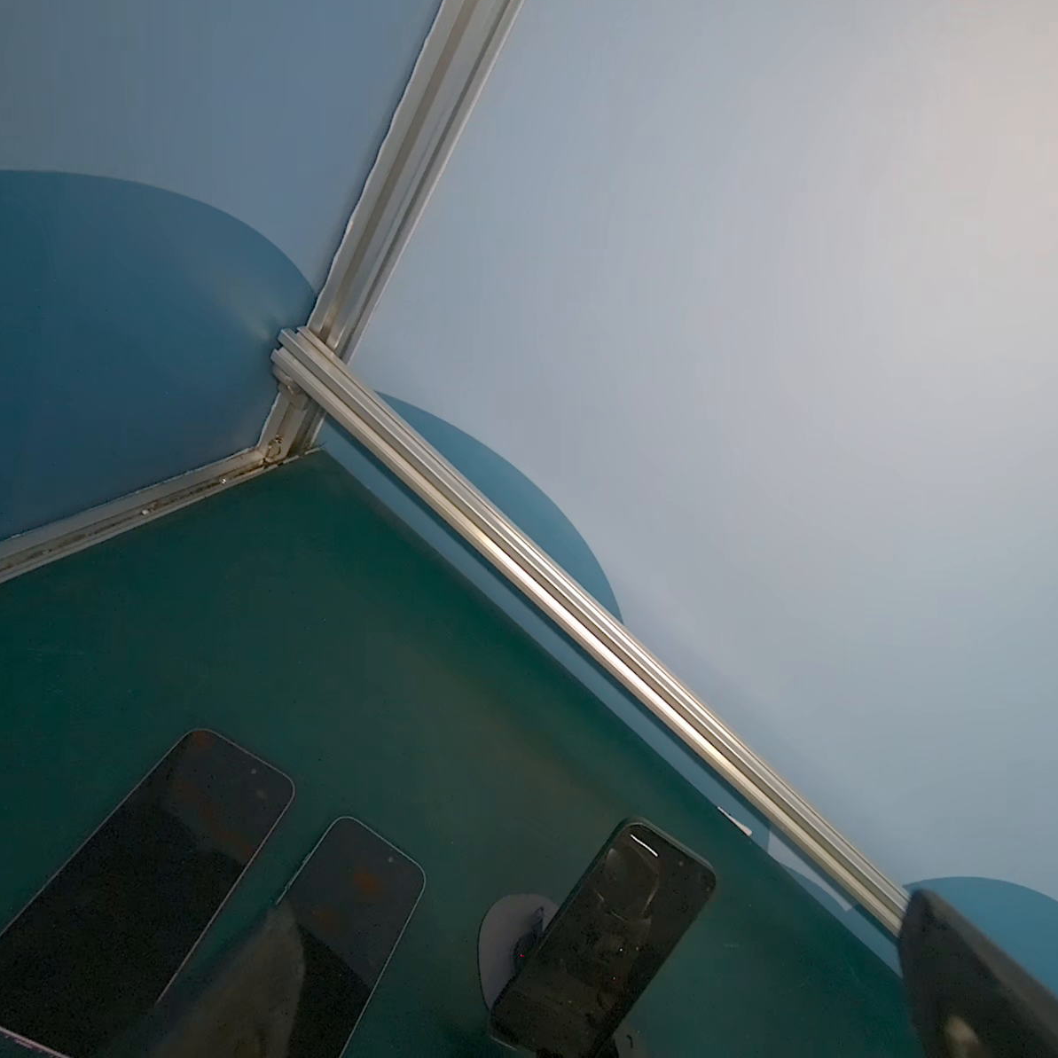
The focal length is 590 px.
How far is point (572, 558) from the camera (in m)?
0.574
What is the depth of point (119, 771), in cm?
32.2
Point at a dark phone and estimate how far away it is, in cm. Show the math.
Location: (68, 978)
Endpoints: (77, 851), (189, 953)
Apparent size = sqrt((189 - 77)^2 + (953 - 851)^2) = 151 px
True size ≈ 7.2 cm
Distance = focal length * true size / apparent size = 590 * 7.2 / 151 = 28.1 cm
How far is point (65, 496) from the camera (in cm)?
38.3
